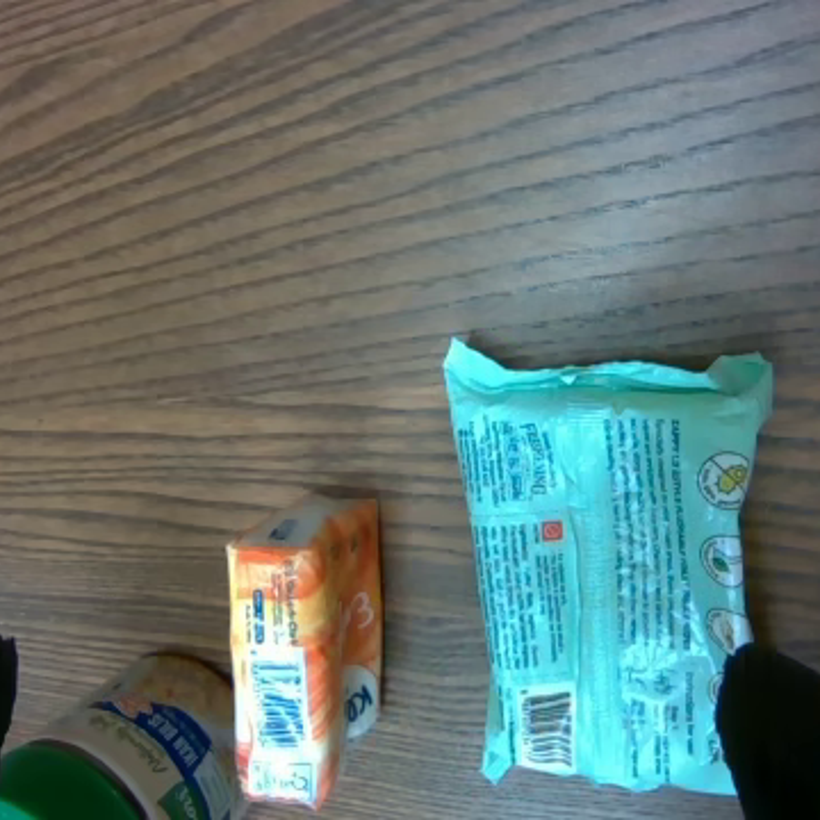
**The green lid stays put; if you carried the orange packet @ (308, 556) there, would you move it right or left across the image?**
left

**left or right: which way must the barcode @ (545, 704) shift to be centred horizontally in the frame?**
left

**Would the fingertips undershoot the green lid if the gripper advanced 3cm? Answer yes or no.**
yes

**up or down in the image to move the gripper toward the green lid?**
down

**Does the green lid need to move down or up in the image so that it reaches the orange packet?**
up

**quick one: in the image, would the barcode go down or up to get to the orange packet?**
up

